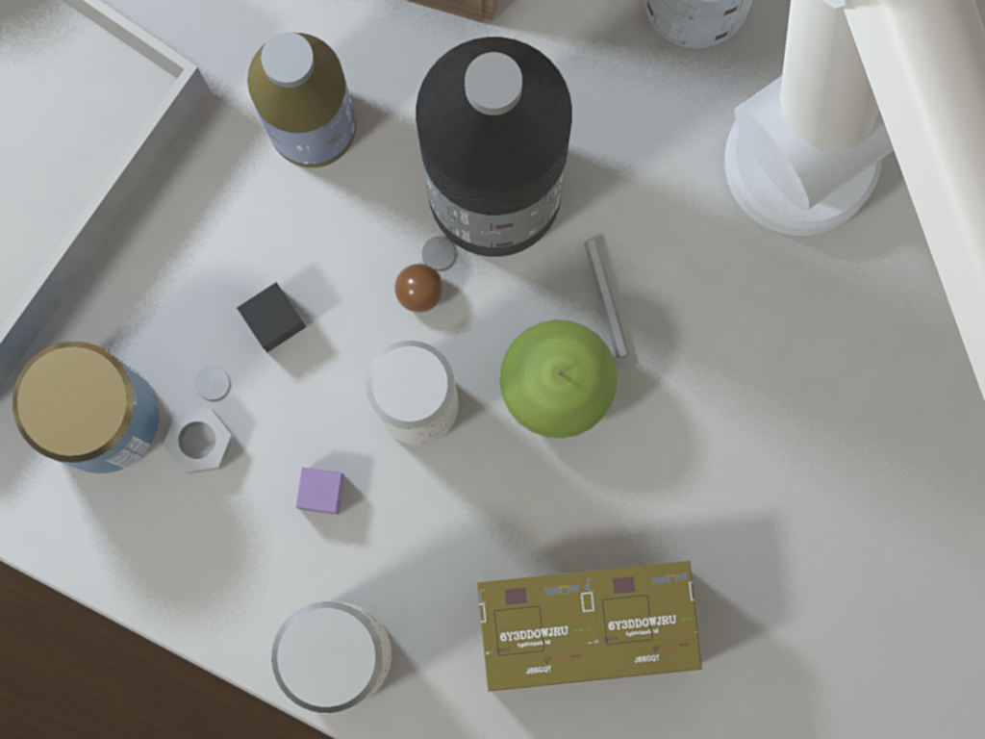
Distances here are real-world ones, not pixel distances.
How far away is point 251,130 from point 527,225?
0.716ft

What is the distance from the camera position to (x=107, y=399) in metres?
1.389

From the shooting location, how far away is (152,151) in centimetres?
148.0

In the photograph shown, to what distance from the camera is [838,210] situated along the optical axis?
58.11 inches

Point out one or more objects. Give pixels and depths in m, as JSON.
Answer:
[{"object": "coin", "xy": [439, 253], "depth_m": 1.507}, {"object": "bottle", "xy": [302, 99], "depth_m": 1.368}]

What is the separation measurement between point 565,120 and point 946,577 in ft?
1.402

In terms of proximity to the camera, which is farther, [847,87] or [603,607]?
[603,607]

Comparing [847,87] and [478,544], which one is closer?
[847,87]

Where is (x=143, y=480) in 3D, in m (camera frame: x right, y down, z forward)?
(-0.227, 0.072, 1.494)

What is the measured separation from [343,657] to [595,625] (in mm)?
161

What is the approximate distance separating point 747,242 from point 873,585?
0.237 m

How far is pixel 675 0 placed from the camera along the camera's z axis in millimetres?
1427

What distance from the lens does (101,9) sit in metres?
1.457

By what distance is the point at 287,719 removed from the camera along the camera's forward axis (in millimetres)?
2154

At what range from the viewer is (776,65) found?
1522 millimetres

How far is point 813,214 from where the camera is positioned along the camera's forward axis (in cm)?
147.6

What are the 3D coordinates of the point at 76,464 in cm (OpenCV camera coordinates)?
(-25.4, 5.8, 140.2)

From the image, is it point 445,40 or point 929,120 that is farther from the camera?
point 445,40
